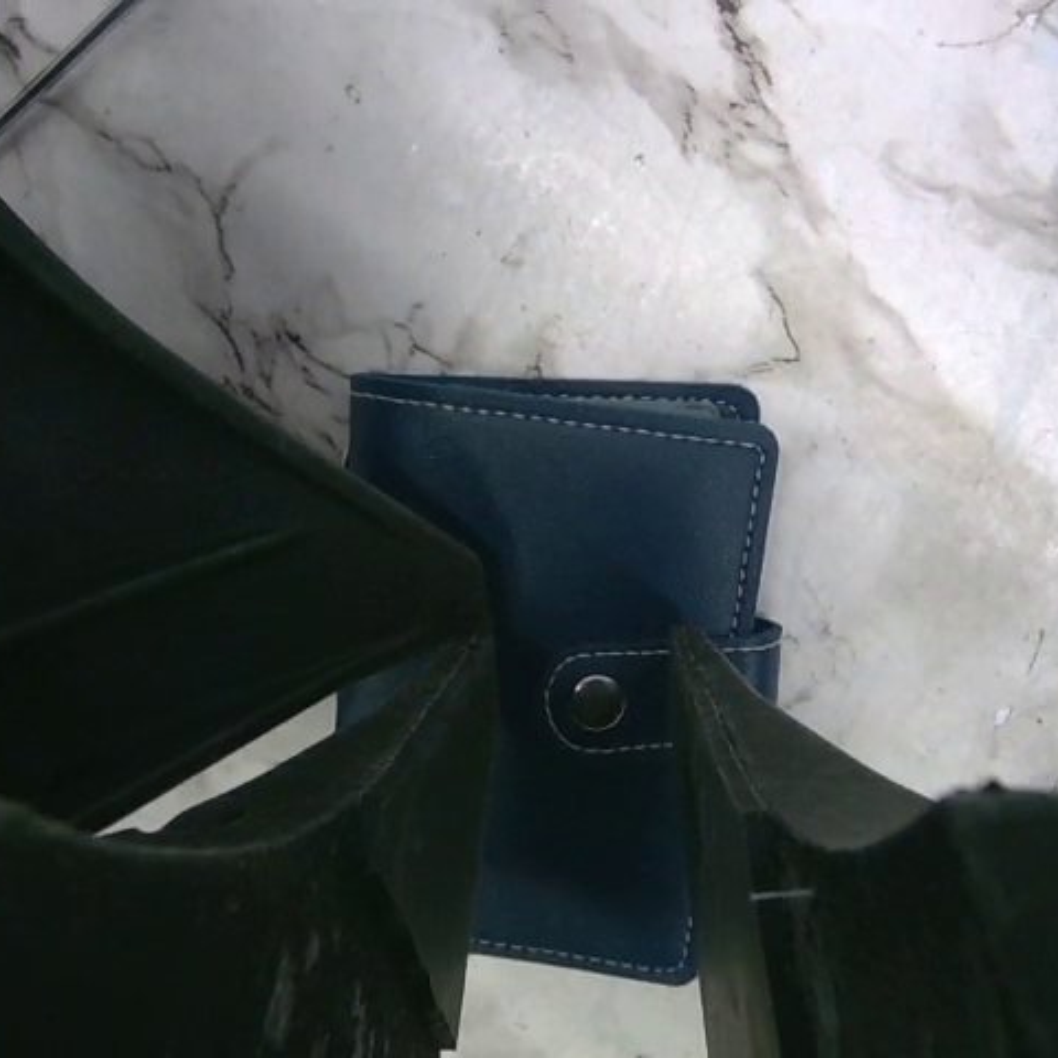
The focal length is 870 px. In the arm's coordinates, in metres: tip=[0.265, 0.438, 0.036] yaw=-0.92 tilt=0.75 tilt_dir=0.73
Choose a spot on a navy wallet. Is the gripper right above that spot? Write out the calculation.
Navy wallet: pixel (609, 501)
Where the gripper would land: (579, 647)
Gap right in the image ≈ 0.005 m
Gap up in the image ≈ 0.025 m
Image right, in the arm's axes = (cos(yaw), sin(yaw)) = (cos(-0.92), sin(-0.92)) = (0.606, -0.796)
Image up, in the arm's axes = (-sin(yaw), cos(yaw)) = (0.796, 0.606)
Move = gap right · image right + gap up · image up = 0.005 · (0.606, -0.796) + 0.025 · (0.796, 0.606) = (0.023, 0.011) m
Target = tip + move = (0.265, 0.438) + (0.023, 0.011) = (0.288, 0.449) m
Length of the move = √(0.023² + 0.011²) = 0.025 m
Lined up (within 0.02 m)? 0.025 ≥ 0.02, so no
